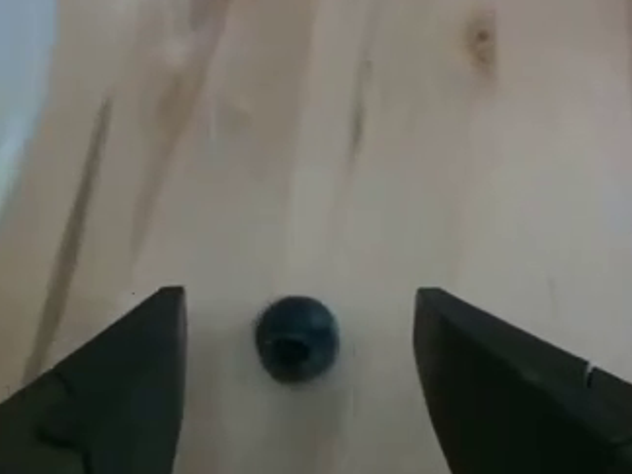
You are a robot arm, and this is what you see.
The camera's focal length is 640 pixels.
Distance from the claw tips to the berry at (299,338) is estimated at 1 cm.
